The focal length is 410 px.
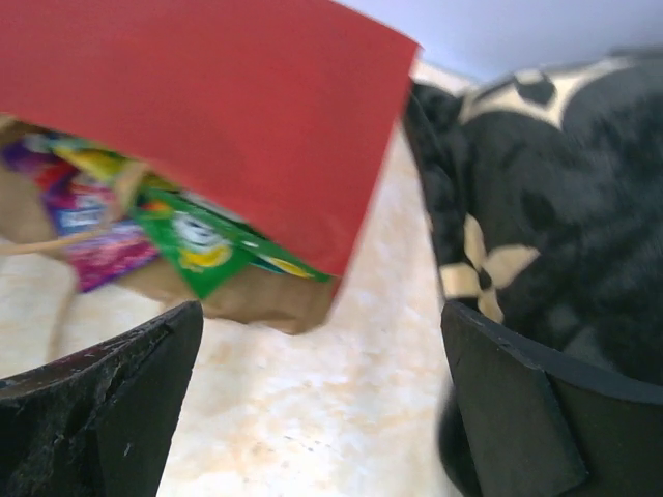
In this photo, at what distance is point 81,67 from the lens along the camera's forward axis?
0.238m

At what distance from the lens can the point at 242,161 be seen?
249mm

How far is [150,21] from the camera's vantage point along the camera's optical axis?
0.917 ft

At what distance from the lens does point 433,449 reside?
35.8 centimetres

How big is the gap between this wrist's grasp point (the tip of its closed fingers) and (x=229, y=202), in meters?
0.112

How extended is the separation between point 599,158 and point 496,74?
32.9cm

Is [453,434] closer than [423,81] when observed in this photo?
Yes

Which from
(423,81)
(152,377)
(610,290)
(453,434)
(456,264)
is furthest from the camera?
(423,81)

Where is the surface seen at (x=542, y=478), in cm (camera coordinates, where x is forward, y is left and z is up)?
(8.1, -4.3, -4.6)

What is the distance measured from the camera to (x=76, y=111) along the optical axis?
0.723 ft

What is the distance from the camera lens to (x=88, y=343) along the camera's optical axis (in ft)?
1.025

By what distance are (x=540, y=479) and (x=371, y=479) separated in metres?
0.289

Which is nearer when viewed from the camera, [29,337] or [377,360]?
[29,337]

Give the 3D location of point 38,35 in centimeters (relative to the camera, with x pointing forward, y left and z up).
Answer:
(24.2, 17.6, 13.0)

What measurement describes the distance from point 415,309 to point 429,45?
382 mm

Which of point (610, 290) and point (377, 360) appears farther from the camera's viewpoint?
point (377, 360)

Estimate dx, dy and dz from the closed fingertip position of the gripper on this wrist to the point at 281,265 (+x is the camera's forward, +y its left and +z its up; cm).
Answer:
(16.3, 3.5, 1.0)

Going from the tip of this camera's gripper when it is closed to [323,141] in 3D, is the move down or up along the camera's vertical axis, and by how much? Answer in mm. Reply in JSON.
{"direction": "up", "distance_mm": 97}

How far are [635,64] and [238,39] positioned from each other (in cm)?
33.0

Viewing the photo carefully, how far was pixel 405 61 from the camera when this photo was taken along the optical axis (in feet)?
1.104

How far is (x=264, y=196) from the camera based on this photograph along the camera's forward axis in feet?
0.807

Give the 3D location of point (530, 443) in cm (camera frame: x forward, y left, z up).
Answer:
(8.5, -4.2, -4.1)

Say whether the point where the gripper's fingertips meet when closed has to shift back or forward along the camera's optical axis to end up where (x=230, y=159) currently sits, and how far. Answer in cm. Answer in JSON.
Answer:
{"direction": "forward", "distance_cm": 9.7}

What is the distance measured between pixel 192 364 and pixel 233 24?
0.267 meters

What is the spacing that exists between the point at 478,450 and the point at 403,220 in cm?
34.0

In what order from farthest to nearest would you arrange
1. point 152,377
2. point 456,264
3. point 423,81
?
point 423,81 → point 456,264 → point 152,377

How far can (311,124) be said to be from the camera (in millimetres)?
283
